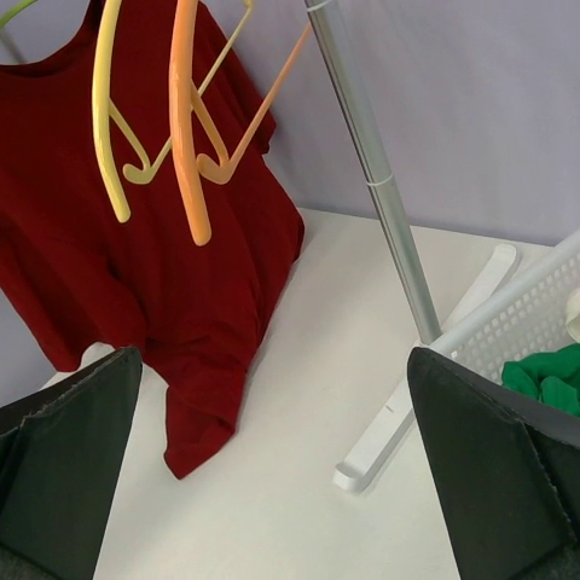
[INFO] L/R of the green garment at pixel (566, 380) w.r.t. gripper: right
[INFO] the white basket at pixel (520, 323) lateral side vs the fingertips: right
